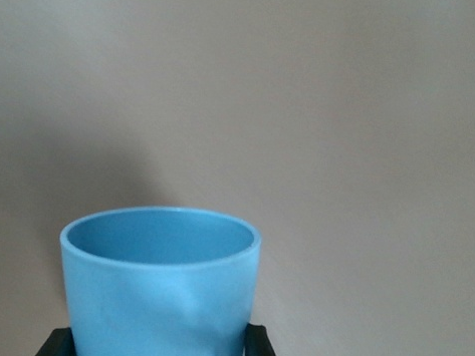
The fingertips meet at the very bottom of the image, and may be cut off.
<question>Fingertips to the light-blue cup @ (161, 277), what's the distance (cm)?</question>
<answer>5.8 centimetres.</answer>
